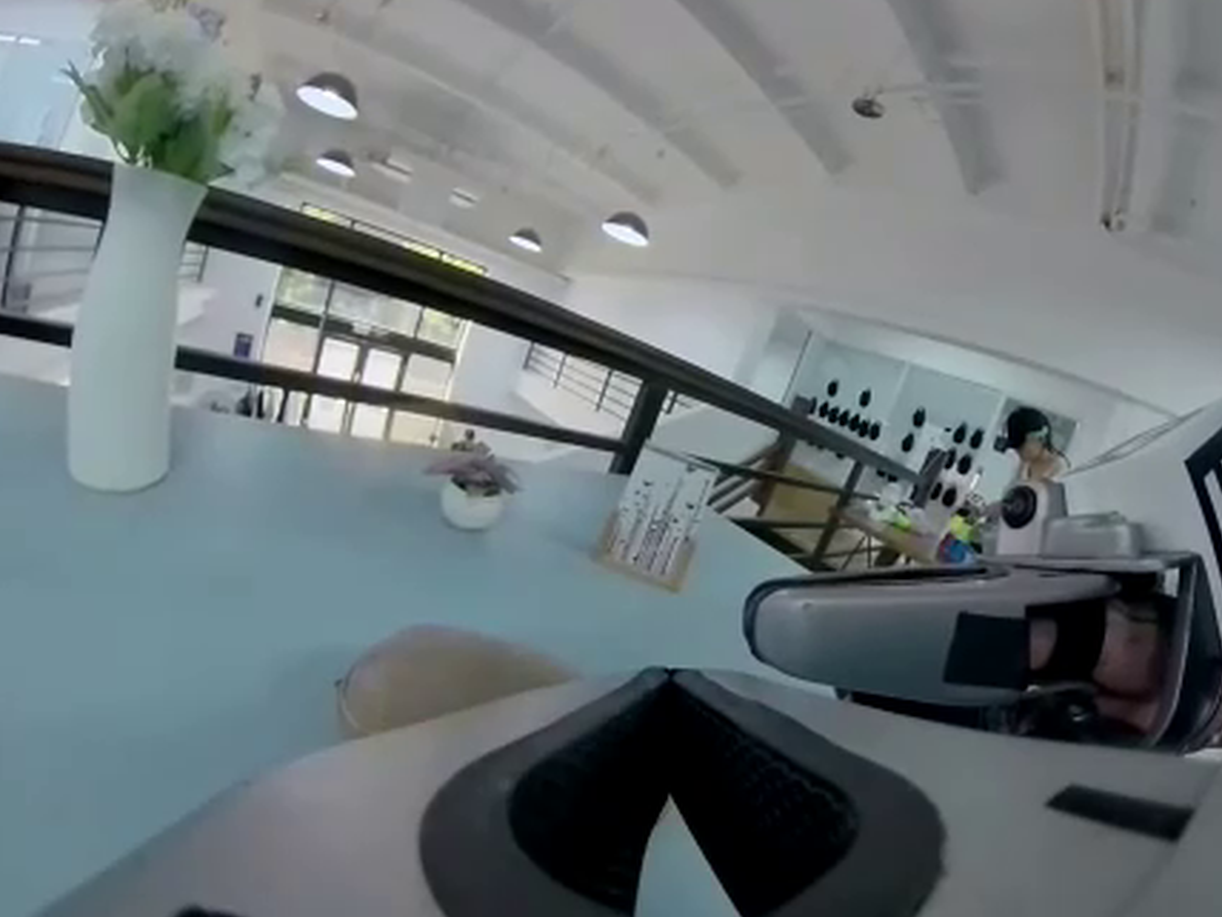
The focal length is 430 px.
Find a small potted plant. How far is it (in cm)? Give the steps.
Location: (478, 487)
Edge pixels: (442, 514), (499, 457)
Size in the image = √((499 - 442)² + (514 - 457)²) = 81 px
Actual size ≈ 7.8 cm
Distance = focal length × actual size / size in the image = 430 × 7.8 / 81 = 41.4 cm
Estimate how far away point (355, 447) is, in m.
0.468
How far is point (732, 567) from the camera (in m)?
0.590
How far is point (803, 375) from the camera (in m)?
5.275
